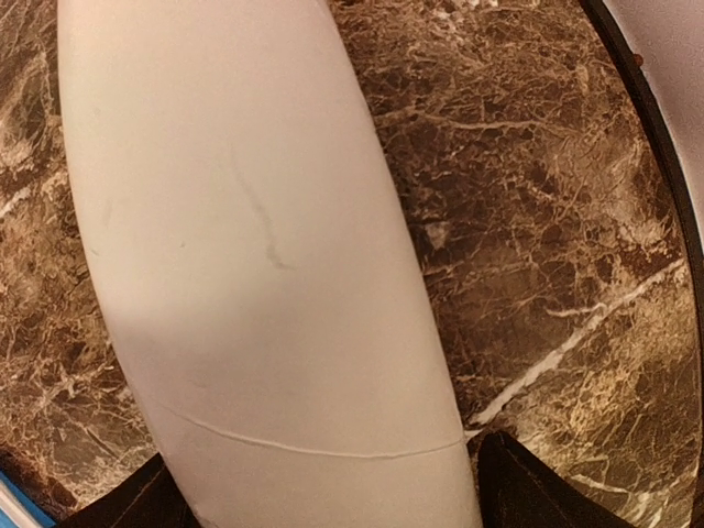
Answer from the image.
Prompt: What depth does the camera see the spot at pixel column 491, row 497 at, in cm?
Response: I'd estimate 8.5 cm.

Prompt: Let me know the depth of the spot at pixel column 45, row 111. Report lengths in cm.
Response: Roughly 10.8 cm from the viewpoint.

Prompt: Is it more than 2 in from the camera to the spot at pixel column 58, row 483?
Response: yes

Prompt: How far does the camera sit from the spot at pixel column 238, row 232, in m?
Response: It's 0.071 m away.

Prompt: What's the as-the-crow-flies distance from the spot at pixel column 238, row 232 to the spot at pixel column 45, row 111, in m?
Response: Roughly 0.116 m in a straight line.

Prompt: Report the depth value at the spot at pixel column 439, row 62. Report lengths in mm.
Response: It's roughly 108 mm from the lens.

